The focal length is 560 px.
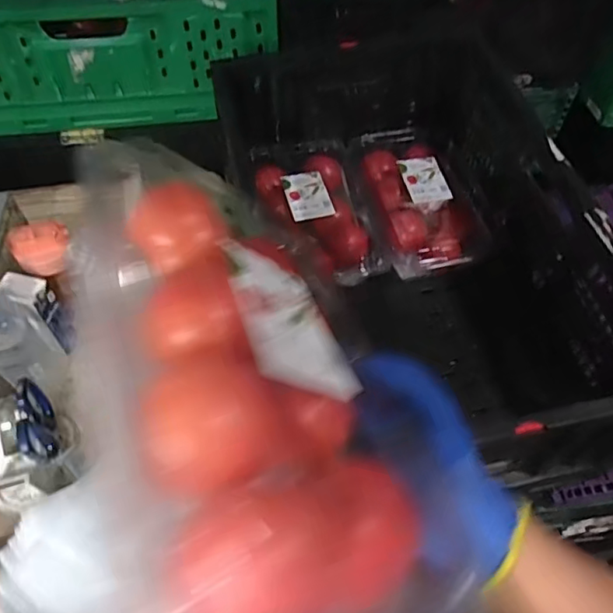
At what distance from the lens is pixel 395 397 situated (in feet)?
1.036

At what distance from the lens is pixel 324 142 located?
90.3 centimetres

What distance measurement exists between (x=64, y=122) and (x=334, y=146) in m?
0.480

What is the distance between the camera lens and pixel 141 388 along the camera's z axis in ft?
0.809

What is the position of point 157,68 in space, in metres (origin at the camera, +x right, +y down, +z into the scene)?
(-0.247, -0.396, 0.932)

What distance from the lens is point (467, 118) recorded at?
840mm

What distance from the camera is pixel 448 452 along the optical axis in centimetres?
30.9

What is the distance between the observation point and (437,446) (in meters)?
0.310

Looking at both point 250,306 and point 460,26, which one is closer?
point 250,306

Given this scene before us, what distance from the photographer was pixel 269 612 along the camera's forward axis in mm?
222

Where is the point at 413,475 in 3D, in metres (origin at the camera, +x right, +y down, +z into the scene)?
(0.059, 0.093, 0.307)

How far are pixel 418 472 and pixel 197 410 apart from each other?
136 millimetres

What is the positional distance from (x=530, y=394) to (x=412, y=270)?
23.0 cm

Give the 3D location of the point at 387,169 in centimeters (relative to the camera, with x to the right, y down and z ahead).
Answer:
(13.3, -22.3, 91.3)

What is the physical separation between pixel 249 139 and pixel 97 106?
29.8 centimetres

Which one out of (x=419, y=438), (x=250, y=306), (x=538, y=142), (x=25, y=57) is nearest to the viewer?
(x=250, y=306)

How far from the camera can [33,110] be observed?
956 millimetres

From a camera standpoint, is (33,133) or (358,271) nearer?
(358,271)

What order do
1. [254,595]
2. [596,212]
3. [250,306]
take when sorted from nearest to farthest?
[254,595] < [250,306] < [596,212]

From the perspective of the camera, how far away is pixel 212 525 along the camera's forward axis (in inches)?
8.90

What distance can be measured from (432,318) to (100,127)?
2.198 ft

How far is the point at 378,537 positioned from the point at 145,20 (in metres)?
0.884
